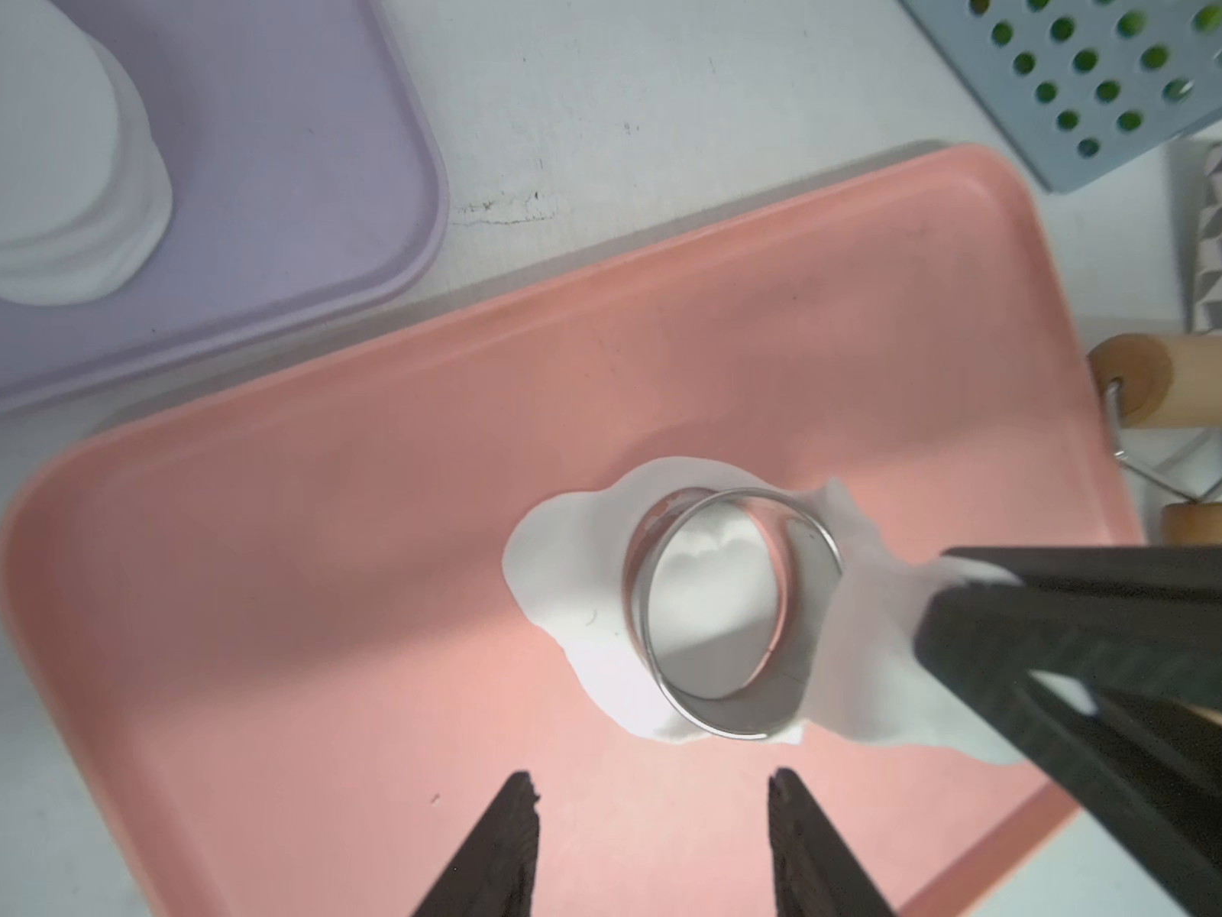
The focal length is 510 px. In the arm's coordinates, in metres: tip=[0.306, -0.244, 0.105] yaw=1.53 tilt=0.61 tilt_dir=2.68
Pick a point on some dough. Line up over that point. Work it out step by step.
Dough: pixel (565, 589)
Where the gripper would land: (545, 654)
Error right in the image ≈ 0.007 m
Error up in the image ≈ 0.021 m
Image right, in the arm's axes = (cos(yaw), sin(yaw)) = (cos(1.53), sin(1.53)) = (0.041, 0.999)
Image up, in the arm's axes = (-sin(yaw), cos(yaw)) = (-0.999, 0.041)
Move = error right × image right + error up × image up = 0.007 × (0.041, 0.999) + 0.021 × (-0.999, 0.041) = (-0.021, 0.008) m
Target = tip + move = (0.306, -0.244) + (-0.021, 0.008) = (0.285, -0.236) m
Length of the move = √((-0.021)² + 0.008²) = 0.022 m
Lined up to begin with (within 0.02 m)? 0.022 ≥ 0.02, so no
